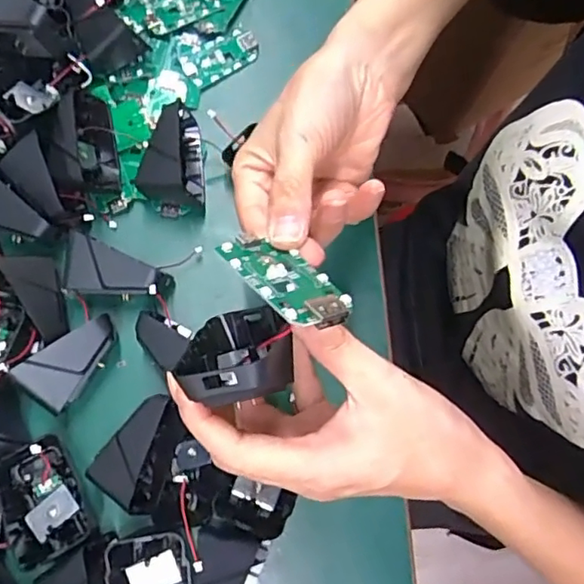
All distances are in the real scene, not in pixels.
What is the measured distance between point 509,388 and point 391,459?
13.3 cm

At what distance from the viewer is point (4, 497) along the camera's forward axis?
0.337 m

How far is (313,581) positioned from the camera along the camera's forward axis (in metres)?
0.351

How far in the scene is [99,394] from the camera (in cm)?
39.3

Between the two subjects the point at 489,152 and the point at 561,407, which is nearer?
the point at 561,407

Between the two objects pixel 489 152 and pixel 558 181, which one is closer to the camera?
pixel 558 181

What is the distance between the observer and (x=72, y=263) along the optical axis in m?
0.360

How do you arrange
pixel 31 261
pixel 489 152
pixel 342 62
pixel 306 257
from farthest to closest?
pixel 31 261 → pixel 489 152 → pixel 342 62 → pixel 306 257

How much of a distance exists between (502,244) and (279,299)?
0.162 m

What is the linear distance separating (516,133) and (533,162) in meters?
0.020

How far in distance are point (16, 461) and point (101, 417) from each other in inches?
2.38

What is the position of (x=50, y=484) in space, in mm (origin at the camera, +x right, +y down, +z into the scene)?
(-148, 118, 348)

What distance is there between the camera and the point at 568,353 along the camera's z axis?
27.6 cm

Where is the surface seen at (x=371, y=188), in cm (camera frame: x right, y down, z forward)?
(3.6, -4.7, 25.7)

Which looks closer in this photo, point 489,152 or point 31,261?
point 489,152

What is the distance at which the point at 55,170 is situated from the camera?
37.8cm

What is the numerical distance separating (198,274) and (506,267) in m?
0.207

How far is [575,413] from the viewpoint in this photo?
0.276 metres

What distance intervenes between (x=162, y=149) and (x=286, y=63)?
14.0 centimetres

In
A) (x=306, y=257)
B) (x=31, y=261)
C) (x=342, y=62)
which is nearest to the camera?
(x=306, y=257)

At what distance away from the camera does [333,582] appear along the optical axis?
352 mm

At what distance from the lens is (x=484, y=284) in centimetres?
34.4

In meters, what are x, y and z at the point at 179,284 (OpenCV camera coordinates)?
(-0.080, -0.006, 0.400)
